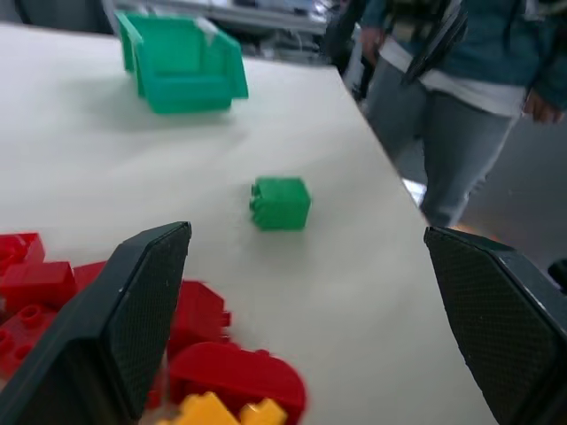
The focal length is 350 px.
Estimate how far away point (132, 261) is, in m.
0.071
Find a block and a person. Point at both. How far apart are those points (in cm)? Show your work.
Block: at (281, 203), depth: about 26.2 cm
Person: at (461, 98), depth: about 81.2 cm
Gap in the image plane: about 49.3 cm
Depth gap = 81.2 - 26.2 = 55.0 cm
Distance = sqrt(gap in the image plane^2 + depth gap^2) = sqrt(49.3^2 + 55.0^2) = 73.9 cm
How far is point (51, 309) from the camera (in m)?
0.176
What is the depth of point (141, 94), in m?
0.464
